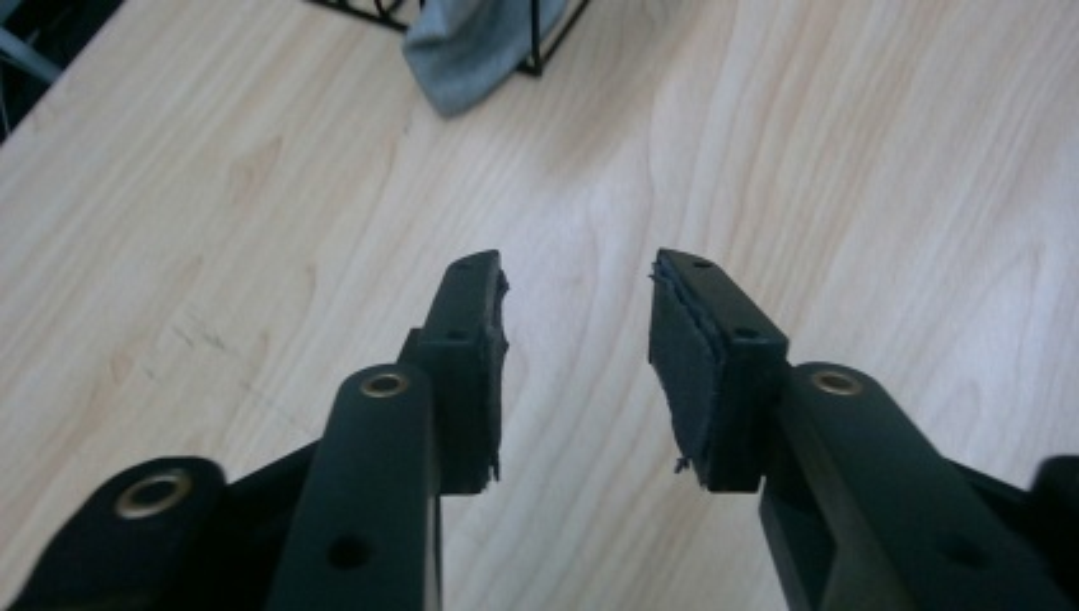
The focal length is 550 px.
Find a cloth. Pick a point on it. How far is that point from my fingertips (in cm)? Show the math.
Where the fingertips would meet: at (588, 315), depth ≈ 11.2 cm
Cloth: at (469, 34), depth ≈ 22.9 cm
Forward = object depth - fingertip depth = 22.9 - 11.2 = 11.7 cm
Right of the fingertips ≈ -3.9 cm
Down from the fingertips ≈ -11.5 cm
Total distance = √(forward² + right² + down²) = √(11.7² + (-3.9)² + (-11.5)²) = 16.9 cm
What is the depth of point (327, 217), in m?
0.241
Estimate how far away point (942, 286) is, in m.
0.171
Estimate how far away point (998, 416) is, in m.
0.156
